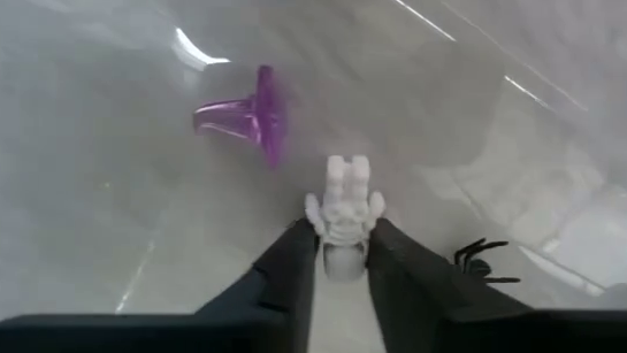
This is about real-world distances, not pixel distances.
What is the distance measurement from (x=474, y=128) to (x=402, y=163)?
2.0 centimetres

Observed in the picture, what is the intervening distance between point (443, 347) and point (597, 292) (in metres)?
0.101

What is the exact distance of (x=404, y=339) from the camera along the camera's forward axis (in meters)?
0.078

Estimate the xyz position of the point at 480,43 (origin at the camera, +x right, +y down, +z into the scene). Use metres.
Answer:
(0.039, -0.031, 0.086)

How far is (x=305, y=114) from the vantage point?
0.090 meters

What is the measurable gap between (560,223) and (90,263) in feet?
0.453

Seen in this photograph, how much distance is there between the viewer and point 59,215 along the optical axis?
0.317 ft

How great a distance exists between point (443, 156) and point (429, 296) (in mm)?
44

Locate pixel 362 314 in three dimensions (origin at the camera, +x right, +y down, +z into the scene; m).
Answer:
(0.016, 0.045, 0.123)

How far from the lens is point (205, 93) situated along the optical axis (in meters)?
0.086

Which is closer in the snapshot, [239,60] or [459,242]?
[239,60]

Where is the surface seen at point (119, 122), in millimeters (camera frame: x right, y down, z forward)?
(-45, -13, 87)

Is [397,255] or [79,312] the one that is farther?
[79,312]

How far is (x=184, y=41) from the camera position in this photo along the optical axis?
80mm

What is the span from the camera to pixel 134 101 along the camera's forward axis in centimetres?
8.5

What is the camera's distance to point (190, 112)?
8.7 centimetres

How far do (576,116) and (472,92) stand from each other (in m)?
0.031

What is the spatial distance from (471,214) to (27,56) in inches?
4.58

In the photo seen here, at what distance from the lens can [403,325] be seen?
0.258ft

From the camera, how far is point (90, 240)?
0.101 metres

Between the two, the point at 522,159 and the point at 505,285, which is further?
the point at 505,285
